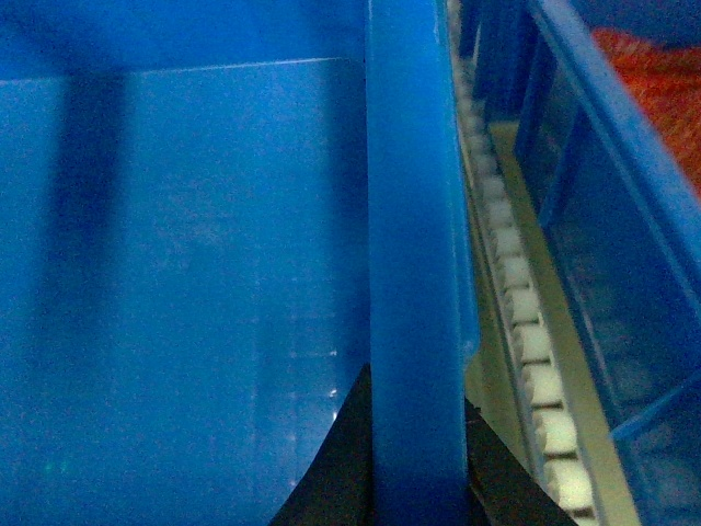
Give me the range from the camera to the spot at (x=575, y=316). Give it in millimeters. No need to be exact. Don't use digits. three hundred fifty-nine millimetres
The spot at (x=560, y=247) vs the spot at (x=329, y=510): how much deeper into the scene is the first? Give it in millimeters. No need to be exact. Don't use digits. three hundred fifteen millimetres
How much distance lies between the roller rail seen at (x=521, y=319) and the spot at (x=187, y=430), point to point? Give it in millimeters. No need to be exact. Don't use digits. two hundred seventy-two millimetres
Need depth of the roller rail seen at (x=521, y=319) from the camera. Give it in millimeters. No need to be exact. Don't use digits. three hundred seventy millimetres
